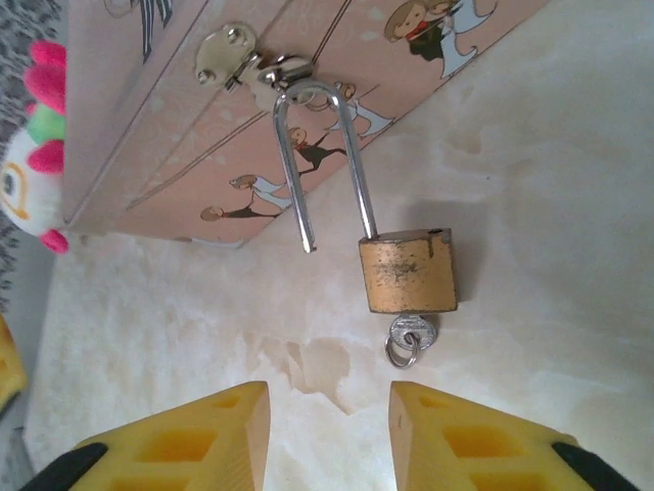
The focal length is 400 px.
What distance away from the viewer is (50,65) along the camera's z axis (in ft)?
1.169

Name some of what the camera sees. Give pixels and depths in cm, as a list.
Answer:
- small brass padlock (409,274): 12.7 cm
- key (411,331): 14.5 cm
- pink tin (205,134): 13.8 cm

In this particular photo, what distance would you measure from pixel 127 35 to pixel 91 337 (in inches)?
13.45

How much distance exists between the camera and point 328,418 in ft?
0.551

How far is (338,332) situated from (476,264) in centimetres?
6.6

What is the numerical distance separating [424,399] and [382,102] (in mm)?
107

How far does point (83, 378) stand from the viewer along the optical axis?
1.302 feet

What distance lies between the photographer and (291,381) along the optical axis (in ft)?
0.612

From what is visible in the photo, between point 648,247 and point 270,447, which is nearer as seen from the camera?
point 648,247

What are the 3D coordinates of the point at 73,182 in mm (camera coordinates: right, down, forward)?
(-110, -29, 172)

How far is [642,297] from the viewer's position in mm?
100

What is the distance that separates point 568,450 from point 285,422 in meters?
0.145

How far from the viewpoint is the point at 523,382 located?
0.117m

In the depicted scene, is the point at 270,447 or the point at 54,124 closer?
the point at 270,447

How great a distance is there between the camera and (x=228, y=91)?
12.2cm

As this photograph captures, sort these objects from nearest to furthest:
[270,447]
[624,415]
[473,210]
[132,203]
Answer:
[624,415]
[473,210]
[132,203]
[270,447]

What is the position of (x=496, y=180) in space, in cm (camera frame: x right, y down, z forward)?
(5.5, -2.3, 13.0)

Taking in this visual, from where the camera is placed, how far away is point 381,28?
11.6 cm
